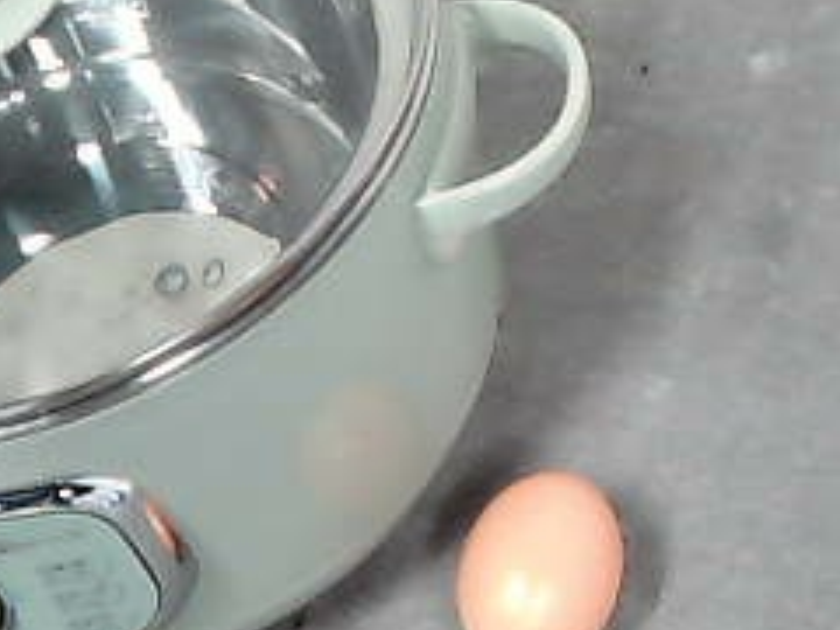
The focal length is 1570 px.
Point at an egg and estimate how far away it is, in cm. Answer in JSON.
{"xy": [544, 558], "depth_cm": 41.2}
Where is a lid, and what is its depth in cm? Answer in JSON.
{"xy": [22, 92], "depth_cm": 49.4}
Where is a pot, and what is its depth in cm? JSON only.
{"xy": [15, 208], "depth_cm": 51.9}
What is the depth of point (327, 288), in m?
0.363
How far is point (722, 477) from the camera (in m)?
0.456
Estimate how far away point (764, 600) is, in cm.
43.2
